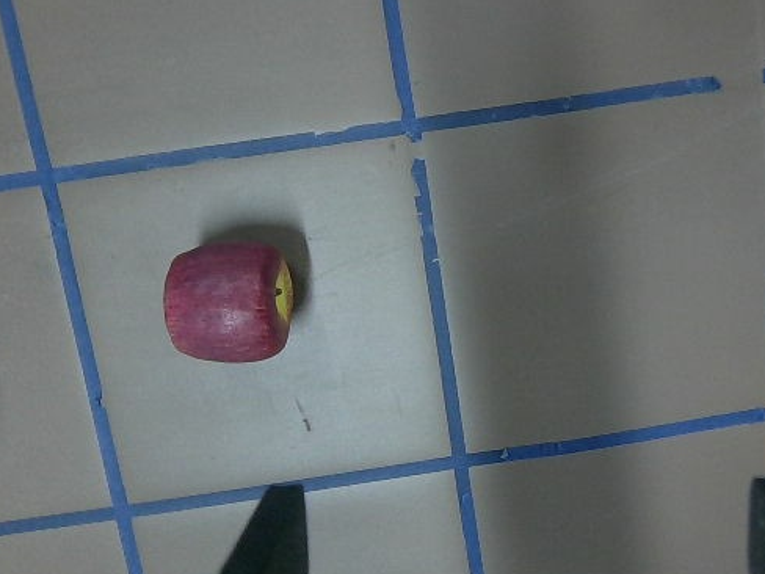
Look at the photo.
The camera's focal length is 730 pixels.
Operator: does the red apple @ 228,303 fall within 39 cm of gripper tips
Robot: Yes.
